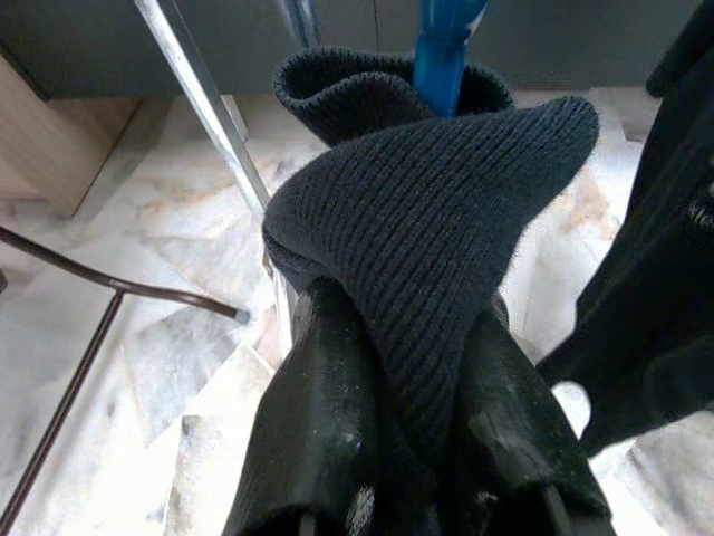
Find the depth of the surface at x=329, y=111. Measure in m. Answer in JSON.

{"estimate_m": 0.078}

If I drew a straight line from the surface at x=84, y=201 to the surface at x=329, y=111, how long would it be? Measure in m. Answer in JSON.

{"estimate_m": 1.198}

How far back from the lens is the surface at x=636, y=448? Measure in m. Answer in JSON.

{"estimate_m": 0.662}

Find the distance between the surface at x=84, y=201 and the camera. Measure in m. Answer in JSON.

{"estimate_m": 1.068}

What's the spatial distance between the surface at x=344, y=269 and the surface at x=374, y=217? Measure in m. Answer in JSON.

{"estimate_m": 0.009}

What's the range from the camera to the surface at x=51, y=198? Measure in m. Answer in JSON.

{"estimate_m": 0.991}

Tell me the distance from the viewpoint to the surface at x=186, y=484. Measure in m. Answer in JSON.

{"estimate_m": 0.711}

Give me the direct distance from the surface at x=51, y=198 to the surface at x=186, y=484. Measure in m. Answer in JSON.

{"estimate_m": 0.704}

